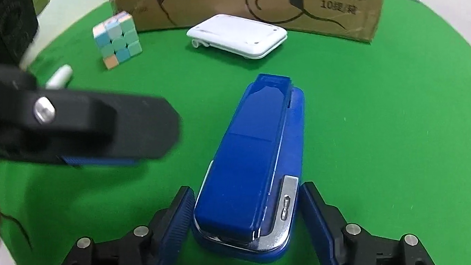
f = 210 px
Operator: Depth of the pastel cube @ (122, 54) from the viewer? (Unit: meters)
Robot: 0.24 m
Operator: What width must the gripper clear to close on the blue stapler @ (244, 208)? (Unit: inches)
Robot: 2 in
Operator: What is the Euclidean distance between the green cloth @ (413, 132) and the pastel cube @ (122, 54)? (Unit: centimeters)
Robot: 35 cm
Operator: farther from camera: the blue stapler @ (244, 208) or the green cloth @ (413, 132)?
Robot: The green cloth
